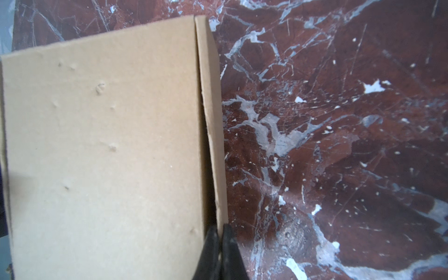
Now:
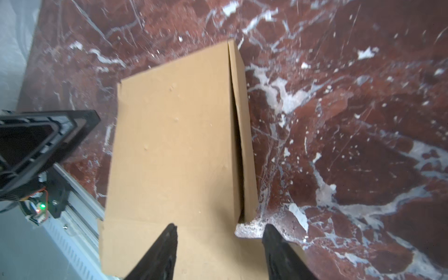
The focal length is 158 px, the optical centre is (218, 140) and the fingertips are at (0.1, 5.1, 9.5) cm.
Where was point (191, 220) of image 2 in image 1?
out of view
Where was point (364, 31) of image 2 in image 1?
[372, 58]
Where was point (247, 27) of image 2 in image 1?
[230, 51]
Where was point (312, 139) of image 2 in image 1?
[310, 188]
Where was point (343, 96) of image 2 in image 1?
[346, 139]
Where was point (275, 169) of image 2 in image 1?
[269, 219]
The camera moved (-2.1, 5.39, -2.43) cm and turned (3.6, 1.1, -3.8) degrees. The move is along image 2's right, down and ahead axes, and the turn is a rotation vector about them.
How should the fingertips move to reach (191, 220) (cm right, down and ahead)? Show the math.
In image 1: out of view, so can't triangulate
Estimated depth ≈ 14.0 cm
Right of the camera ≈ -2.4 cm
Down from the camera ≈ 6.6 cm
From the fingertips = (right, down, depth) - fingertips = (-2.4, 6.6, 14.0) - (0.1, 5.1, 9.5) = (-2.5, 1.5, 4.5) cm
Is that point where the fingertips would close? no
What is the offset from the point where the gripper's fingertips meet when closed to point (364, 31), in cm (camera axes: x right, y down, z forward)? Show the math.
In image 1: (372, 58)
Lens distortion: small
Corrected for the turn = (372, 58) rotated by (-3.6, -1.1, 3.8) degrees = (367, 81)
Parallax in y = 81 - 31 = 50 px
Pixels from centre = 81 - 140 = -59 px
Depth = (focal length × move down - pixels from centre × move ahead) / parallax = (158 × 5.39 - (-59) × (-2.43)) / 50 = (851.62 - 143.37) / 50 = 708.25 / 50 = 14.2 cm
Right of the camera ≈ 13.2 cm
Down from the camera ≈ -9.2 cm
From the fingertips = (right, down, depth) - fingertips = (13.2, -9.2, 14.2) - (0.1, 5.1, 9.5) = (13.1, -14.3, 4.7) cm
Is that point where the fingertips would close? no
